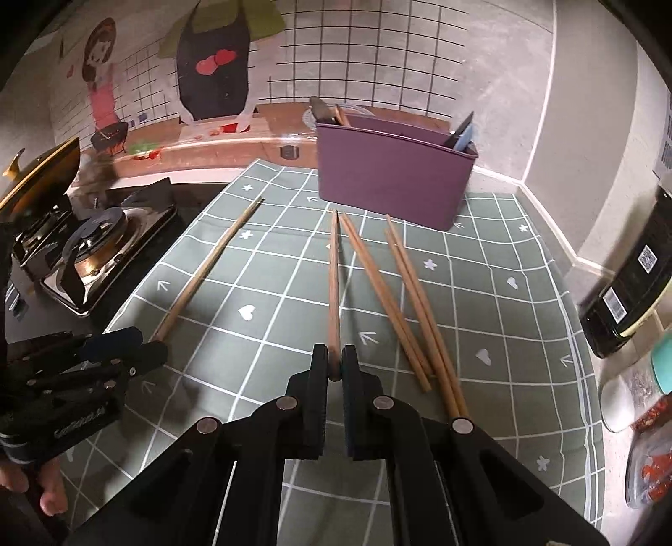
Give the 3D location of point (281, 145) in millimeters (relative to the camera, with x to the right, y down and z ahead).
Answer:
(-86, -227, 370)

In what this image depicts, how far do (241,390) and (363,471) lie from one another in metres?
0.094

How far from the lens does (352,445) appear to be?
0.067 metres

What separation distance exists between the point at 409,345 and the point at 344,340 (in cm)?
4.8

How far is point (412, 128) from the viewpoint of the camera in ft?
0.915

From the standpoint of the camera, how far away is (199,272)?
0.230m

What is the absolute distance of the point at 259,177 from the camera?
0.356 meters

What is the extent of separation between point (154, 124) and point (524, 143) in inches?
27.32

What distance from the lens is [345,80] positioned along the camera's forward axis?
28.8 centimetres

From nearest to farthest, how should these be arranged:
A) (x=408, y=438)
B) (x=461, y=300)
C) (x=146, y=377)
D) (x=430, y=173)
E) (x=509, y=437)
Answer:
(x=408, y=438) → (x=509, y=437) → (x=146, y=377) → (x=461, y=300) → (x=430, y=173)

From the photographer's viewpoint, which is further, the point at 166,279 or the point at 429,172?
the point at 429,172

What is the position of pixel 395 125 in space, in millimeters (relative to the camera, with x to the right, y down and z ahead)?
(79, -208, 285)

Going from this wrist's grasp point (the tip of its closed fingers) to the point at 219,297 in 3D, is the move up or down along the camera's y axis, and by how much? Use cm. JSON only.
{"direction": "up", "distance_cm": 2.5}

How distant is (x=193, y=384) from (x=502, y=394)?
228 millimetres

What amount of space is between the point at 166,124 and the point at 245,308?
46.9 centimetres

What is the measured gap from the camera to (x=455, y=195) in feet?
0.833

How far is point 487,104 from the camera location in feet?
0.843

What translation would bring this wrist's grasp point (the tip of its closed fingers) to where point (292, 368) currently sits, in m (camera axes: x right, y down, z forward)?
(-0.030, 0.021, 0.042)

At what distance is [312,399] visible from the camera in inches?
3.33

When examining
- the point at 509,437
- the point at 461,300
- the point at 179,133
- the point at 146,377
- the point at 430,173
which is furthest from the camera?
the point at 179,133

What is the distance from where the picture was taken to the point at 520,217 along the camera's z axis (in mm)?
289

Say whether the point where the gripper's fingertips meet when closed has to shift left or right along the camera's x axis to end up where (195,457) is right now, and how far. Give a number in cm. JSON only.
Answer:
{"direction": "left", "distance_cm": 3.8}

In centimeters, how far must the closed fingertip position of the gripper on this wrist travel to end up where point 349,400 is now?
4.7

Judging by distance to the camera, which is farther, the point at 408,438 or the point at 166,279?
the point at 166,279

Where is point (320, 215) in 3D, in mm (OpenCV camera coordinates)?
(-17, -85, 304)

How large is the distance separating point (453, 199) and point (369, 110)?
7.43 inches

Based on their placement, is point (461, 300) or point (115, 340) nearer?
point (115, 340)
